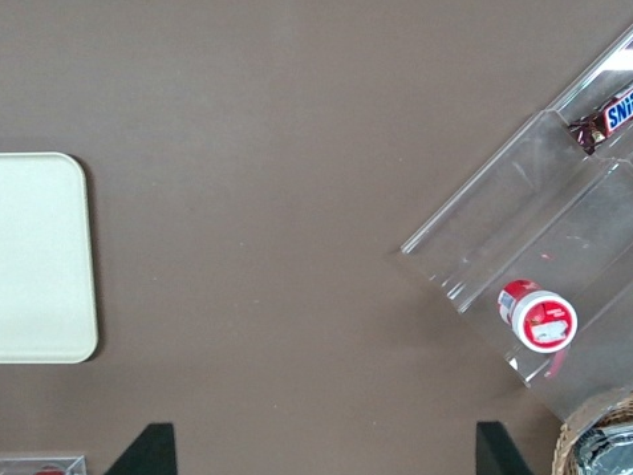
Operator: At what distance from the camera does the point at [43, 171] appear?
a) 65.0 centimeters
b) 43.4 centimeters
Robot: a) 65.0 centimeters
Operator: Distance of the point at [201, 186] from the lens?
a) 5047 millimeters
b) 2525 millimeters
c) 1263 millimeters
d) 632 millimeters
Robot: d) 632 millimeters
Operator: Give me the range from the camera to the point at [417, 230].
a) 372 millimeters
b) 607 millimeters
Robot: b) 607 millimeters
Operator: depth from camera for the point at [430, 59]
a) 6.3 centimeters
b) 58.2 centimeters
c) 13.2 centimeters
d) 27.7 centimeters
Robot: b) 58.2 centimeters
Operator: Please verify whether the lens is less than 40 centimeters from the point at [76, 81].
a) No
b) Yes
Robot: a) No
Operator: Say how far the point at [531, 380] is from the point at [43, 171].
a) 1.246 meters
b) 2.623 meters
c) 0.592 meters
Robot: c) 0.592 meters
